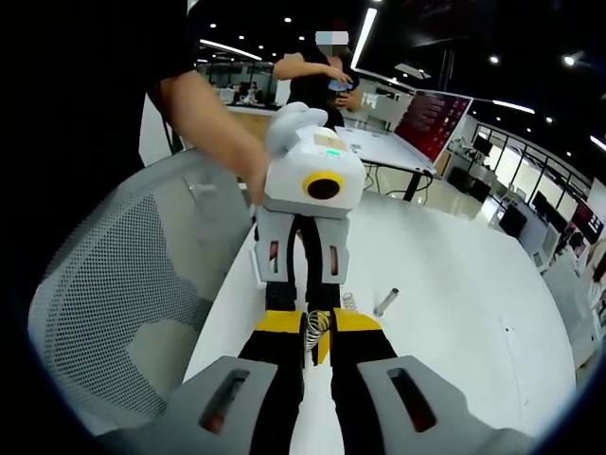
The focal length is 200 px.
Q: The spot at pixel 163,195 — depth? Measure in mm. Number only.
A: 204
Q: Compute the depth of the spring near 314,328 in camera coordinates. Measure in mm. Number only.
A: 115
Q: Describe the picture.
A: A gripper holds a small coil above a white table, facing another handheld gripper, with a person standing in the background of a large indoor workspace.
Q: The spot at pixel 193,182 is it farther from camera than the spot at pixel 332,154? Write 1 for yes and 0 for no.
A: 1
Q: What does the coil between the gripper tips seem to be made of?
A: It seems to be made of metal wire.
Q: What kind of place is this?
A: A large open office or lab
